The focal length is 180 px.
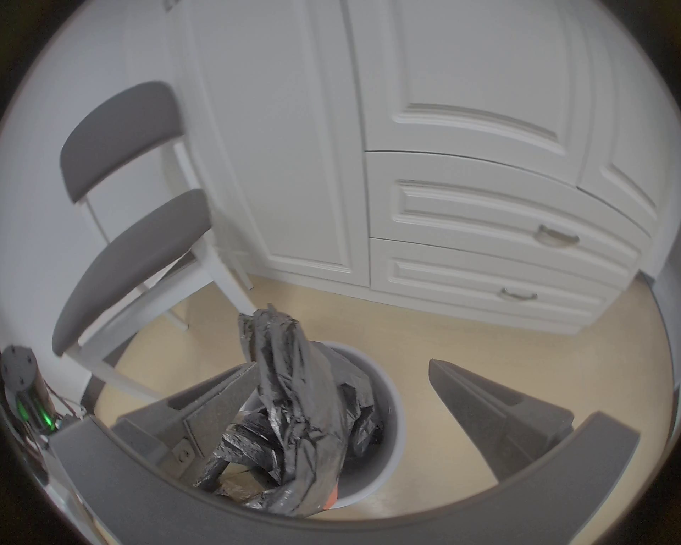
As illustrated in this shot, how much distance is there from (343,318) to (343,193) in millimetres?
375

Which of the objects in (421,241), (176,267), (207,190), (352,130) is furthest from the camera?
(207,190)

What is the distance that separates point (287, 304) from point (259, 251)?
0.214 m

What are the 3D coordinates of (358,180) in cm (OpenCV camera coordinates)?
(3.4, -17.4, 32.4)

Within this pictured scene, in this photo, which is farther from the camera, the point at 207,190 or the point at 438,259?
the point at 207,190

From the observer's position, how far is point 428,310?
0.532 metres

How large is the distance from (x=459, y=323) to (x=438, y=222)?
35.2 centimetres

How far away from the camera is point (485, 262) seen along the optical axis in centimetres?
33.6

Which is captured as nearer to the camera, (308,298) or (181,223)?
(181,223)

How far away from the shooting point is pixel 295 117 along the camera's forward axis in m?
0.266

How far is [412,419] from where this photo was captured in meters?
0.344

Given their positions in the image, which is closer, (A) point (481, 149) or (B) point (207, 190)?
(A) point (481, 149)

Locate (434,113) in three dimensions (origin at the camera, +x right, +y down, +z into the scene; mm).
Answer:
(140, -237, 199)

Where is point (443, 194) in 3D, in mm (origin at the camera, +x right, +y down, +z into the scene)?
(181, -138, 282)

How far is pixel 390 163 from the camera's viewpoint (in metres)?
0.280

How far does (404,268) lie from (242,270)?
0.574 m

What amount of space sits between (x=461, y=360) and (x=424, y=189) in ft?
1.464

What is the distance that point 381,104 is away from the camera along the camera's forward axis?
0.217 m

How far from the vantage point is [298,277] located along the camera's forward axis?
2.122ft

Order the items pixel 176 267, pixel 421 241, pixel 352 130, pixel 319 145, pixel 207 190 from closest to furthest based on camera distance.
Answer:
pixel 176 267 < pixel 352 130 < pixel 319 145 < pixel 421 241 < pixel 207 190

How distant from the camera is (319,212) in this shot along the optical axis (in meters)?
0.408

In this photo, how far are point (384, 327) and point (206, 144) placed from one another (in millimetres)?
717

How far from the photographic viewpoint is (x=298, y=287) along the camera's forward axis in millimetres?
687
